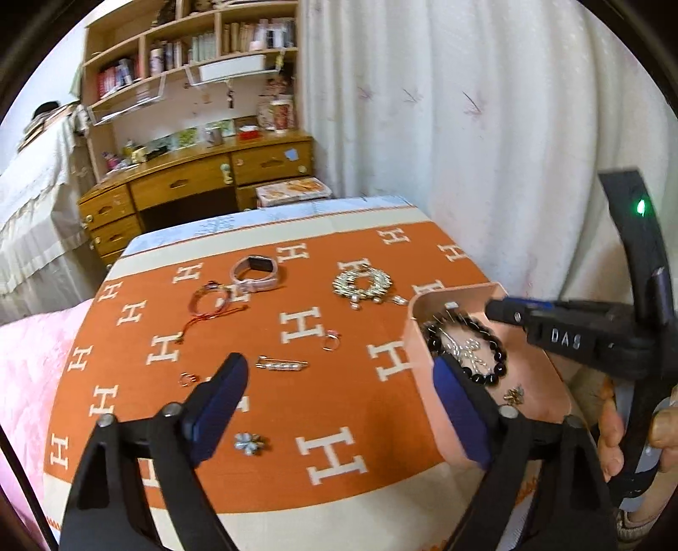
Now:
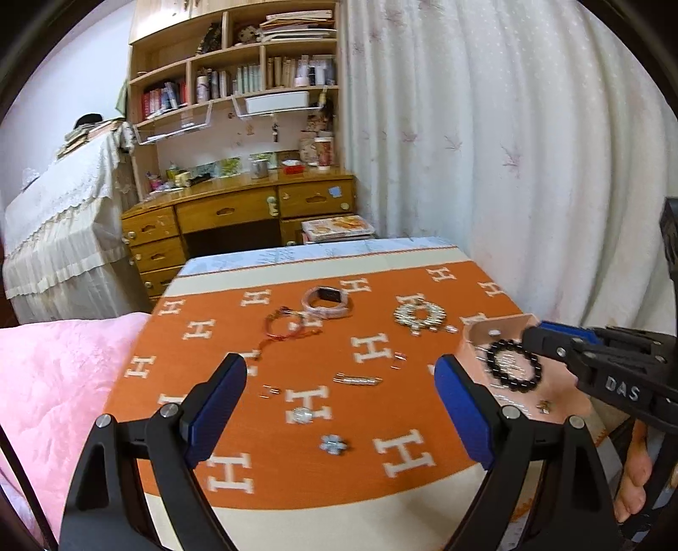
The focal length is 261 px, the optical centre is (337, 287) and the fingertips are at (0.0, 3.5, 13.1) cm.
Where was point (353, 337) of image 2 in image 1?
[282, 313]
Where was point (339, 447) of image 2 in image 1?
[255, 447]
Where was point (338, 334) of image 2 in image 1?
[266, 309]
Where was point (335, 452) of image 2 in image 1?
[251, 452]
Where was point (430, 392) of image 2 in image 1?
[367, 379]
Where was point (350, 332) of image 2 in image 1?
[279, 306]
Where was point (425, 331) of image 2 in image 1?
[367, 303]
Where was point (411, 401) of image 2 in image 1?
[343, 391]
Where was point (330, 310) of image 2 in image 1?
[257, 282]
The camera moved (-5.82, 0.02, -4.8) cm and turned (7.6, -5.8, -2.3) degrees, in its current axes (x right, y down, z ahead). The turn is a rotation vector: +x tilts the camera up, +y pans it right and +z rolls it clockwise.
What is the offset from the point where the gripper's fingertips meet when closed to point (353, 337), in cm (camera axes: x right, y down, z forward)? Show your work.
Match in image 1: (282, 313)
Lens distortion: small
Corrected for the turn = (282, 313) rotated by (-7.6, 5.8, 2.3) degrees = (307, 346)
Disparity in x = 307 - 353 = -46 px
Pixels from centre = 307 - 337 = -30 px
Depth = (focal length * move right - pixels from centre * move ahead) / disparity = (261 * (-5.82) - (-30) * (-4.8)) / (-46) = (-1519.02 - 144) / (-46) = -1663.02 / (-46) = 36.2 cm
Right of the camera = (x - centre x) * depth / focal length = (353 - 337) * 36.2 / 261 = 2.2 cm
Down from the camera = (y - centre y) * depth / focal length = (337 - 287) * 36.2 / 261 = 6.9 cm
Offset = (right, down, depth) - fingertips = (2.2, 6.9, 36.2) - (0.0, 3.5, 13.1) = (2.2, 3.4, 23.1) cm
Is that point where the fingertips would close? no
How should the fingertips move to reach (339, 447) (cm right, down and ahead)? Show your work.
Match in image 1: (255, 447)
Lens distortion: too large to triangulate
Estimated depth: about 21.1 cm
Right of the camera: about 0.1 cm
Down from the camera: about 15.0 cm
Offset = (right, down, depth) - fingertips = (0.1, 15.0, 21.1) - (0.0, 3.5, 13.1) = (0.1, 11.5, 8.0) cm
Is that point where the fingertips would close? no
